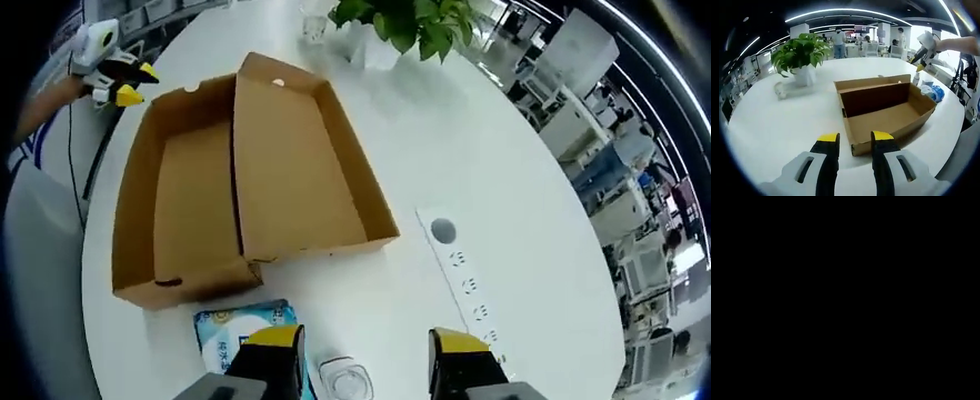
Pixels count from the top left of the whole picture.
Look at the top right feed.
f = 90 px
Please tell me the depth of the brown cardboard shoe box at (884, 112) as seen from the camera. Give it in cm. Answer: Seen from the camera, the brown cardboard shoe box at (884, 112) lies at a depth of 29 cm.
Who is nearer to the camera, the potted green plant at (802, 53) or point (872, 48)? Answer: Comparing the potted green plant at (802, 53) and point (872, 48), the smaller distance from the camera belongs to the potted green plant at (802, 53).
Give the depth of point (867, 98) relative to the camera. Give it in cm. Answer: In camera coordinates, point (867, 98) has a depth of 28 cm.
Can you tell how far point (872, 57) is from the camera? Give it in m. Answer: Relative to the camera, point (872, 57) sits at a depth of 1.02 m.
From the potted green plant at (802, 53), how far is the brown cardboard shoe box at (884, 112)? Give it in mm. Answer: The distance separating the potted green plant at (802, 53) and the brown cardboard shoe box at (884, 112) is roughly 445 mm.
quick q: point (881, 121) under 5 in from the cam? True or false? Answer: false
